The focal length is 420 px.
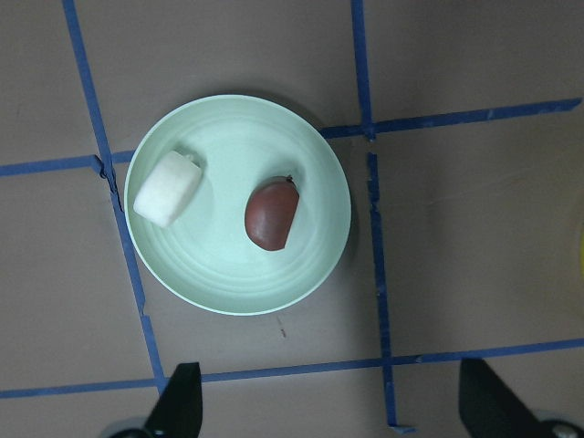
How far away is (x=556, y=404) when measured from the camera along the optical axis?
45.3cm

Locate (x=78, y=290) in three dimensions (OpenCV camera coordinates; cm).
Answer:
(-21.8, 7.0, 42.6)

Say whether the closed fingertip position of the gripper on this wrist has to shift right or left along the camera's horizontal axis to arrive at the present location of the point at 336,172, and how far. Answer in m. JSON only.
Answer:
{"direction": "right", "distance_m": 0.023}

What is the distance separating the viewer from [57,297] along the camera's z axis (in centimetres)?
42.8

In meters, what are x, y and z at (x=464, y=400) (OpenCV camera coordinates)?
(0.057, 0.060, 0.142)

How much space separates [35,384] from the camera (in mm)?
459

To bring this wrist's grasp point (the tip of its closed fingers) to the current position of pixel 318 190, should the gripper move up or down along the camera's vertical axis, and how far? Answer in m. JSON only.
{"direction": "up", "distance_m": 0.085}

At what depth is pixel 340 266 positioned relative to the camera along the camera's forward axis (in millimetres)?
414

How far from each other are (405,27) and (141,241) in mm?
295

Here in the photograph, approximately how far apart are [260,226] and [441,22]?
0.227 meters

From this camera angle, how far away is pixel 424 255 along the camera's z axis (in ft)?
1.342

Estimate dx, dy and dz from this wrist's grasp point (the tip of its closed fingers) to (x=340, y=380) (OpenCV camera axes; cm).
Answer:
(3.7, 11.2, 29.0)

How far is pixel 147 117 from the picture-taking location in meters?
0.376

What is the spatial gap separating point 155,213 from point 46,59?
0.544ft

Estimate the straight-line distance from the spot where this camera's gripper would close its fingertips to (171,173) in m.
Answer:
0.241

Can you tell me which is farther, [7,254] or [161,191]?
[7,254]

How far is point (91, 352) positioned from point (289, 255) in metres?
0.238

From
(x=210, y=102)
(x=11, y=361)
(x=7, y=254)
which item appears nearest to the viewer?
(x=210, y=102)

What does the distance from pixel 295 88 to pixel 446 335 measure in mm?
286

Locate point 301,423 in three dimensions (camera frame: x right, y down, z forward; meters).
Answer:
(0.008, 0.224, 0.466)

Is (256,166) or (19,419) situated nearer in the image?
(256,166)

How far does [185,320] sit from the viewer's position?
17.06 inches

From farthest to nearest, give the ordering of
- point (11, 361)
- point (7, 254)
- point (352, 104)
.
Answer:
point (11, 361)
point (7, 254)
point (352, 104)

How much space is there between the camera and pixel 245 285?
412 millimetres

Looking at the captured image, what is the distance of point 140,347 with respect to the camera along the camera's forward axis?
443mm

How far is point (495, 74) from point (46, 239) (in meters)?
0.440

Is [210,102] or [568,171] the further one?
[568,171]
